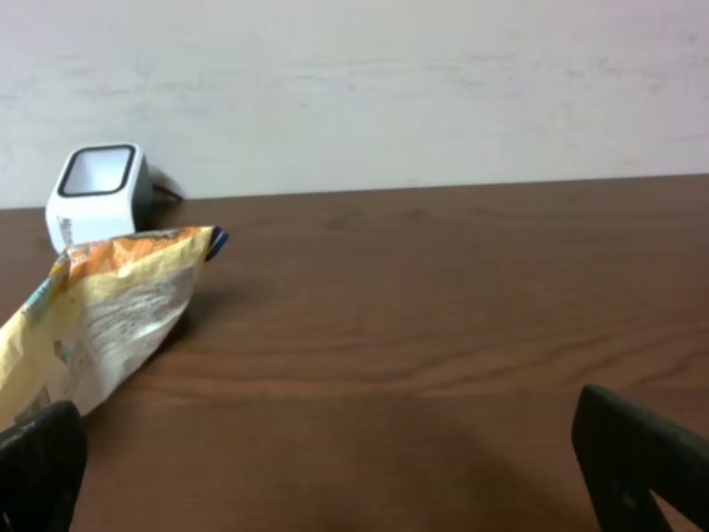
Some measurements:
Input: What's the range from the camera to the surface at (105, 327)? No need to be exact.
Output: Around 0.30 metres
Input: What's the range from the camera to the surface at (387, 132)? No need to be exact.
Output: Around 0.57 metres
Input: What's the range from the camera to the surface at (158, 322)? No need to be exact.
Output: Around 0.33 metres
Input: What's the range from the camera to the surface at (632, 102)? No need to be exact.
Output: Around 0.57 metres
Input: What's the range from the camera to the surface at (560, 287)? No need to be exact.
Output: Around 0.43 metres
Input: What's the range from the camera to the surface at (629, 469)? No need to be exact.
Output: Around 0.08 metres
